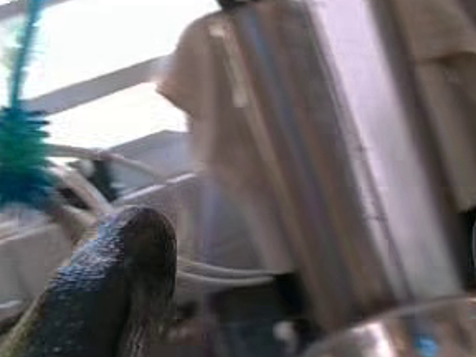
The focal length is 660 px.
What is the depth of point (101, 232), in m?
0.09
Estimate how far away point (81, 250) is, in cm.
8.3
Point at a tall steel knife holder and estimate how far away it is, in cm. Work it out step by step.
Location: (324, 86)
Edge pixels: (269, 174), (427, 123)
Size in pixels = √((427 - 269)² + (174 - 123)²) = 166 px
Real size ≈ 10.0 cm
Depth = focal length · real size / size in pixels = 660 · 10.0 / 166 = 39.8 cm
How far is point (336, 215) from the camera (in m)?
0.39
